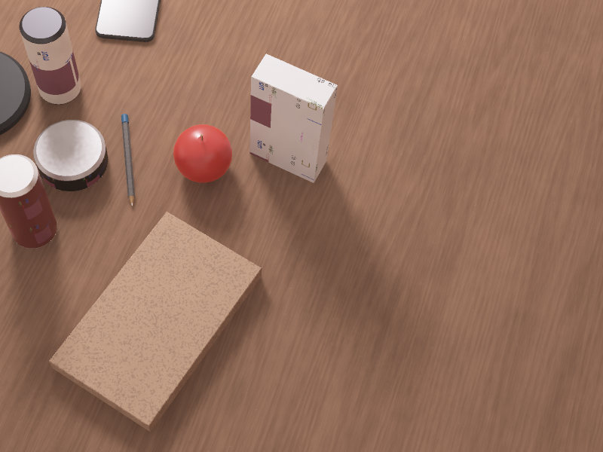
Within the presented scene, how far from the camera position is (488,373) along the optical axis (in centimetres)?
114.6

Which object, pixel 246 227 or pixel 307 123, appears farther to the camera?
pixel 246 227

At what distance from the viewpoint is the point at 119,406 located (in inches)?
42.57

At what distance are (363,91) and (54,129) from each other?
392 millimetres

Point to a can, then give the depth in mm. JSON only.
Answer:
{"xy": [71, 155], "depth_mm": 1203}

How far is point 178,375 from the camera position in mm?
1100

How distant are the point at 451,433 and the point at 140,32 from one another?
0.644 metres

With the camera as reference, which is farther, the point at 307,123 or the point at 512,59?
the point at 512,59

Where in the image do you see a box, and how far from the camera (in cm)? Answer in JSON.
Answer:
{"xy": [156, 320], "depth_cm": 112.7}

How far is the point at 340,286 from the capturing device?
1.184m

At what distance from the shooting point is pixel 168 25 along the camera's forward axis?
133.9 cm

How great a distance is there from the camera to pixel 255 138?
4.002 ft

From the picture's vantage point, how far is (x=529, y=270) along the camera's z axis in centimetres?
120.6

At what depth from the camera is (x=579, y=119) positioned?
130.7 cm

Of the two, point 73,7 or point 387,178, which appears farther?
point 73,7

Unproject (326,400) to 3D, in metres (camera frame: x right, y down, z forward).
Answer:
(0.028, 0.193, 1.122)

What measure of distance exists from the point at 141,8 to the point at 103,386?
523mm

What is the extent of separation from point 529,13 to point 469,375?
0.531 metres

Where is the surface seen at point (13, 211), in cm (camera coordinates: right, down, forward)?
(-31.1, -1.6, 109.6)
